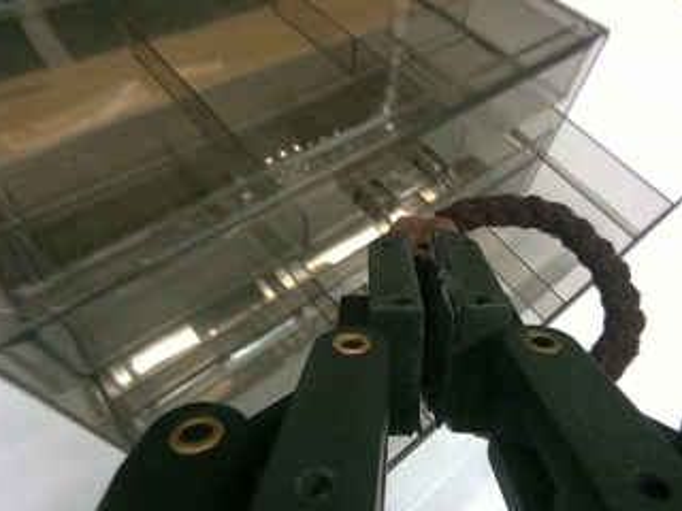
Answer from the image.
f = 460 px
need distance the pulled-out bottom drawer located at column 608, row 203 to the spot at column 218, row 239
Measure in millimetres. 185 mm
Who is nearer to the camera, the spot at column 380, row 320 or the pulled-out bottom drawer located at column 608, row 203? the spot at column 380, row 320
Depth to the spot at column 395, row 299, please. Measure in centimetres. 8.1 cm
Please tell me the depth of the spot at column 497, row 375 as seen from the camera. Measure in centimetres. 7.5 cm
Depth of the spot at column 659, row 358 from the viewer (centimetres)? 21.5 cm
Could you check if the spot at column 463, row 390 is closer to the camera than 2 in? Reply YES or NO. NO
